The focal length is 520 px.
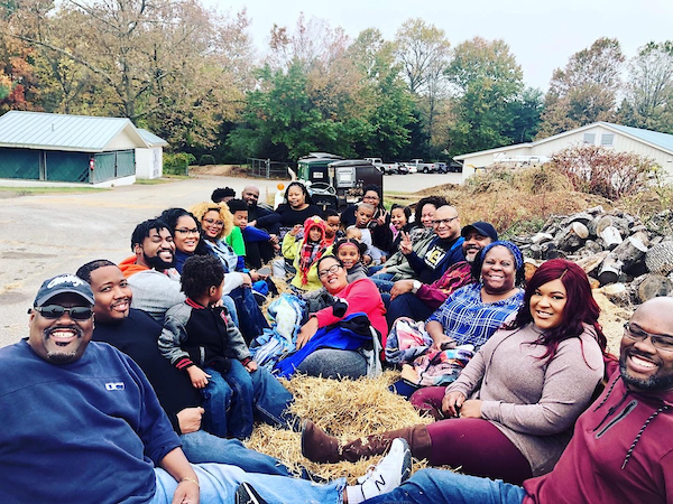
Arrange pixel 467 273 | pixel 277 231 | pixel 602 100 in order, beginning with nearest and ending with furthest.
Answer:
pixel 467 273 → pixel 277 231 → pixel 602 100

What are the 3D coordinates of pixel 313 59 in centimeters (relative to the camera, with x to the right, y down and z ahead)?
(-178, -1489, 4025)

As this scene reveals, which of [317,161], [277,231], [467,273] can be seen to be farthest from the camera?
[317,161]

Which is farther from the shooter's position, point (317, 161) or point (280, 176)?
point (280, 176)

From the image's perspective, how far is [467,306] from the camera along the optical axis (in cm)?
388

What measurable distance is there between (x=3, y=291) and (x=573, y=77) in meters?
62.2

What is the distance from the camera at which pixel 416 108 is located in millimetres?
53625

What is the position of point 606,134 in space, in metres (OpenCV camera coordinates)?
(13.91, -6.04, 26.81)

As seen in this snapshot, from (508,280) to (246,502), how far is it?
229cm

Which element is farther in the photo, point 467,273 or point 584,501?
point 467,273

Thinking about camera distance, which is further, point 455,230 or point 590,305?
point 455,230

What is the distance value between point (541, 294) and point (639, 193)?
30.4 feet

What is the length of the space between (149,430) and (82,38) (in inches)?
1472

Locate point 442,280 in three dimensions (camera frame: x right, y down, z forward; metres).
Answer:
(0.97, 0.26, 4.75)

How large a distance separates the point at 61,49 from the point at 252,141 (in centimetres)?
1388

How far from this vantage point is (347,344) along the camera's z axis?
391 cm

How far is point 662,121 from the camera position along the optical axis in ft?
168

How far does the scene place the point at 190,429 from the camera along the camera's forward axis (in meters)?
2.84

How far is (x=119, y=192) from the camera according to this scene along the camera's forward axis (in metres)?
23.2

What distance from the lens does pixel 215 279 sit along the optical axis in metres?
3.22

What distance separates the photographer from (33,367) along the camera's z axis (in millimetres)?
1982

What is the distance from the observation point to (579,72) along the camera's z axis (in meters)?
57.3

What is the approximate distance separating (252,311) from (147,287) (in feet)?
4.88
